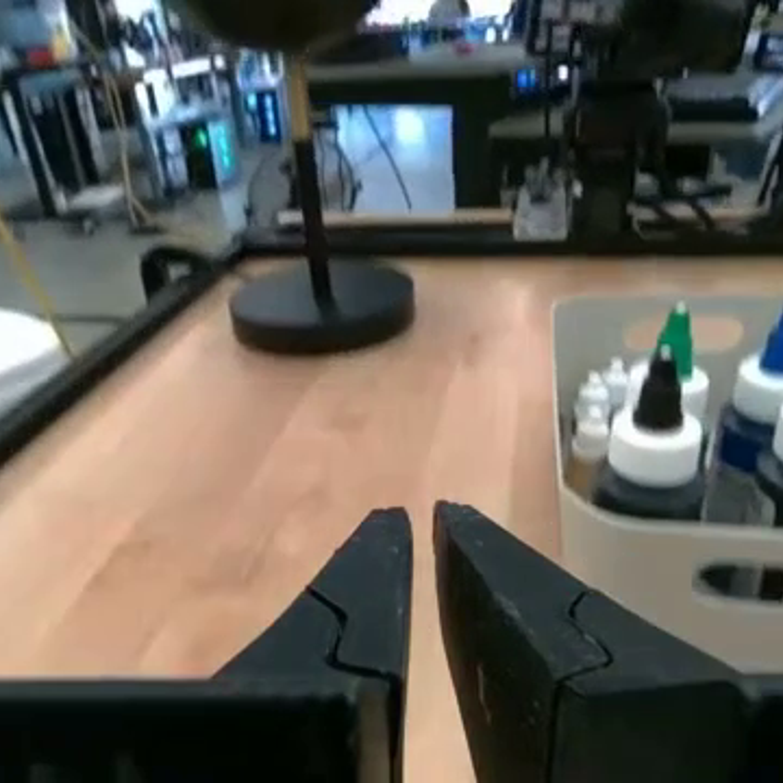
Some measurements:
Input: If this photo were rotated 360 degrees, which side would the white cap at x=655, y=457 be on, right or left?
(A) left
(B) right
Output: (B)
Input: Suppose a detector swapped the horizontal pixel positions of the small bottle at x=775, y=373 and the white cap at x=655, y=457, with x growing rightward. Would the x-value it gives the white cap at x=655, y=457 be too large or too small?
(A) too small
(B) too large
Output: (B)
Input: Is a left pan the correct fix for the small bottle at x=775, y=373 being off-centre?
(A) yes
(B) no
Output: (B)
